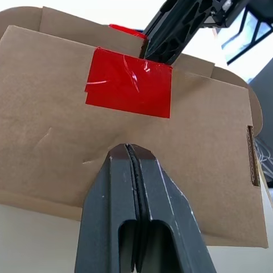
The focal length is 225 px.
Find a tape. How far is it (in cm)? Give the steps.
Position in the image: (128, 86)
Edge pixels: (88, 74), (171, 90)
Apparent span = √((171 − 88)² + (90 − 74)²) = 85 px
Actual span ≈ 4.5 cm
Depth = focal length × actual span ÷ apparent span = 225 × 4.5 ÷ 85 = 11.9 cm
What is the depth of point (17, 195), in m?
0.088
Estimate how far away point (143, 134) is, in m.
0.106
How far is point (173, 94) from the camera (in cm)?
12.0
